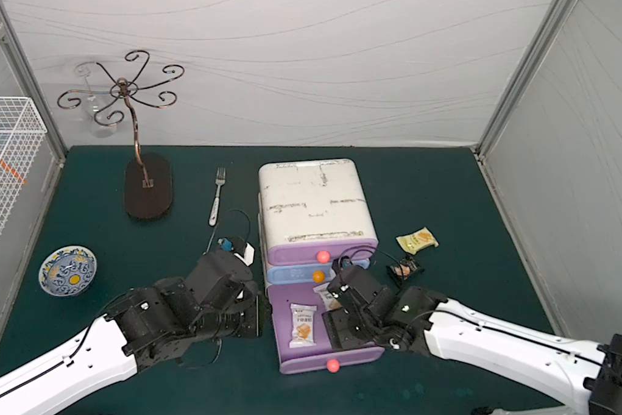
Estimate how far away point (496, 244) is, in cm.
105.6
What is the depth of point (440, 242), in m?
1.030
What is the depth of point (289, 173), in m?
0.881
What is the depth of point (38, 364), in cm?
45.5
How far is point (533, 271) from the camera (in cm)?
105.5
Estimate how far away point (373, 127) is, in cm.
121.1
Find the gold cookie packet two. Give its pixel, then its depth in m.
(413, 243), 1.031 m
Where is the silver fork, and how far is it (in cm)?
(220, 178), 116.2 cm
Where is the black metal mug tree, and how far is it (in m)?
(147, 183), 1.129 m
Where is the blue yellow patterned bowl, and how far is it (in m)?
(67, 270), 0.975 m
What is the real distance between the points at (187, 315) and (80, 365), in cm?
12.9
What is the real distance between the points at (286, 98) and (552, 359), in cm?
83.7
